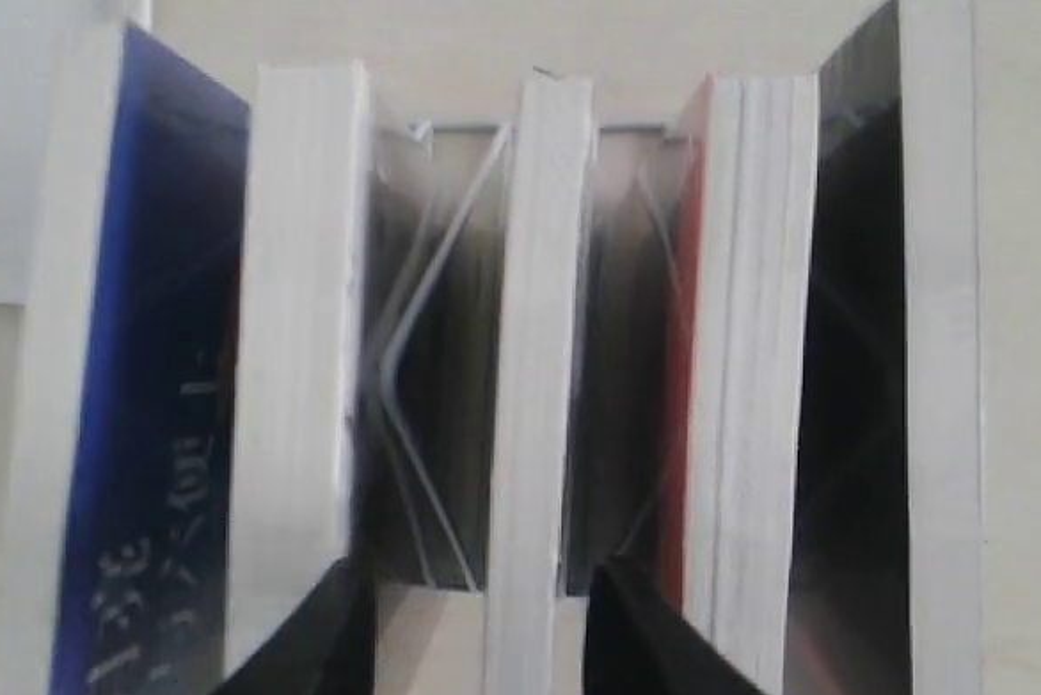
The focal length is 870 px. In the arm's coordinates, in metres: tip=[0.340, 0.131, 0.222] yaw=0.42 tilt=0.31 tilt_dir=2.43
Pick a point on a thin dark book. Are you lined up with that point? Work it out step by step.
Thin dark book: pixel (528, 356)
Going straight down, the gripper lands at: (498, 582)
Offset right in the image ~ 0.004 m
Offset up in the image ~ 0.036 m
Image right, in the arm's axes = (cos(yaw), sin(yaw)) = (cos(0.42), sin(0.42)) = (0.913, 0.408)
Image up, in the arm's axes = (-sin(yaw), cos(yaw)) = (-0.408, 0.913)
Move = offset right * image right + offset up * image up = 0.004 * (0.913, 0.408) + 0.036 * (-0.408, 0.913) = (-0.011, 0.035) m
Goal = tip + move = (0.340, 0.131) + (-0.011, 0.035) = (0.329, 0.166) m
Length of the move = sqrt((-0.011)**2 + 0.035**2) = 0.037 m
Lined up (within 0.02 m)? 0.037 >= 0.02, so no
